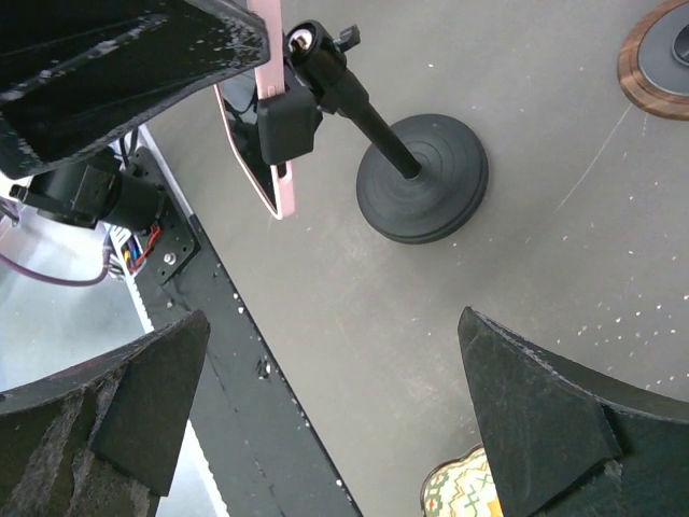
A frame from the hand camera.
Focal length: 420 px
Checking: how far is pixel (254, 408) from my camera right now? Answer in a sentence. Its depth is about 39.0 cm.
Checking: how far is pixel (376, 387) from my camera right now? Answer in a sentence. Its depth is about 34.2 cm.
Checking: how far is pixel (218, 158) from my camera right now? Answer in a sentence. Its depth is about 49.2 cm.
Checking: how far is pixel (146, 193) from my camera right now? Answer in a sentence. Its depth is about 48.6 cm.
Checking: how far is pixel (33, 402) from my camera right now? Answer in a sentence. Its depth is about 7.1 cm.
